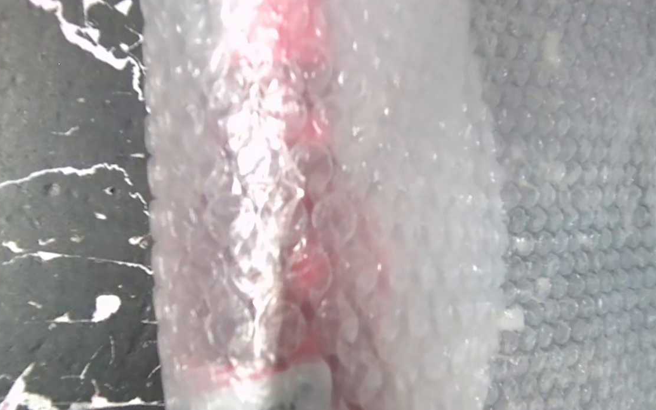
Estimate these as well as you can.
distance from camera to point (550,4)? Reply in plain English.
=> The z-distance from the camera to point (550,4) is 17.6 cm.
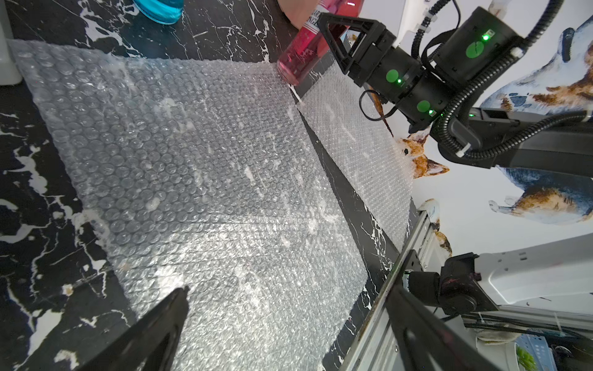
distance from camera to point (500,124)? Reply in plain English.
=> The z-distance from the camera to point (500,124) is 23.8 cm.
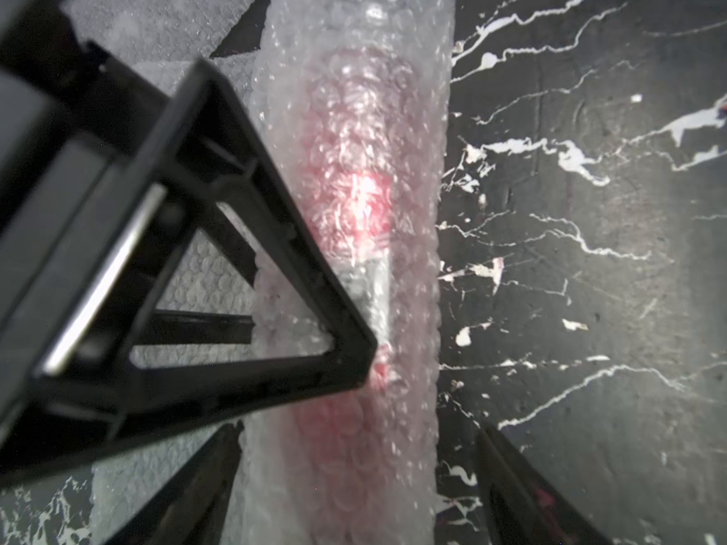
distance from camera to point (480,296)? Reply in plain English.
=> The z-distance from the camera to point (480,296) is 14.0 cm.
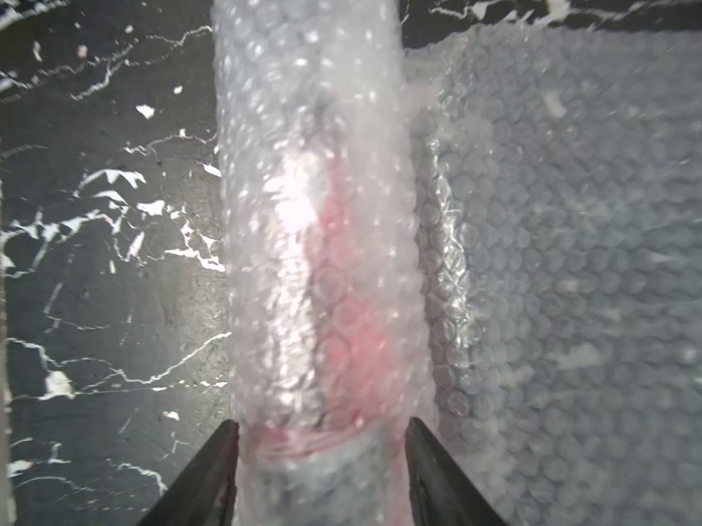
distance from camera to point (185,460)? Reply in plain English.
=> The z-distance from the camera to point (185,460) is 13.9 cm.
